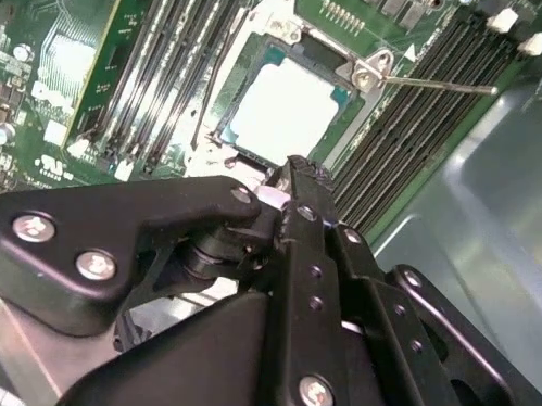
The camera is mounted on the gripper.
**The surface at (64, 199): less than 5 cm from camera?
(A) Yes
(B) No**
(B)

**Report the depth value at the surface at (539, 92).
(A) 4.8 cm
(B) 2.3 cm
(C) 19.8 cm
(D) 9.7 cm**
(C)

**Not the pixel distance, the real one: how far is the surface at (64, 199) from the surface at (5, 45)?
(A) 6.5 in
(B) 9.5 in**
(A)

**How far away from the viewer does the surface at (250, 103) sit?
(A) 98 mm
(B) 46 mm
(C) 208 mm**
(C)

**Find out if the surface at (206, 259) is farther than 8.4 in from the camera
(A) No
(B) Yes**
(A)

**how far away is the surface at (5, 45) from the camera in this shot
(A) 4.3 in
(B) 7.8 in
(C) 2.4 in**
(B)

